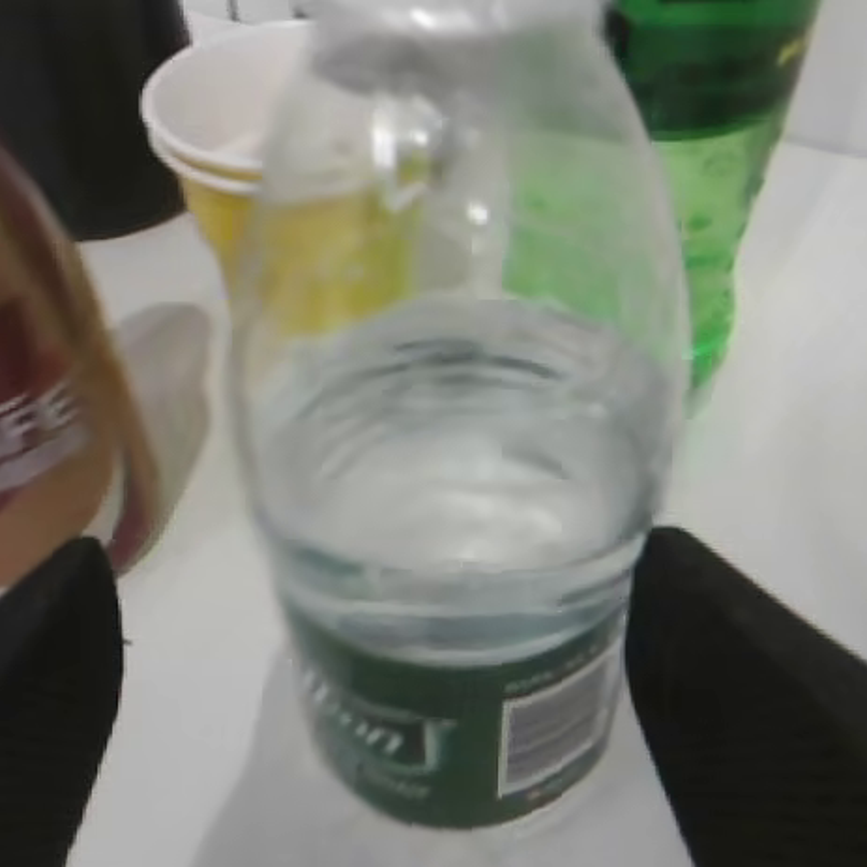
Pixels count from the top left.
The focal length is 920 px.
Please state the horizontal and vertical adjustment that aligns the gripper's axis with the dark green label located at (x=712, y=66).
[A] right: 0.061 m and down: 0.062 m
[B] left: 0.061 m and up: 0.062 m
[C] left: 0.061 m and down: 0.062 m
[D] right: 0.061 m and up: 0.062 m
[D] right: 0.061 m and up: 0.062 m
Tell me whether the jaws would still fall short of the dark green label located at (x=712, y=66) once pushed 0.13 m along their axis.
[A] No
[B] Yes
[A] No
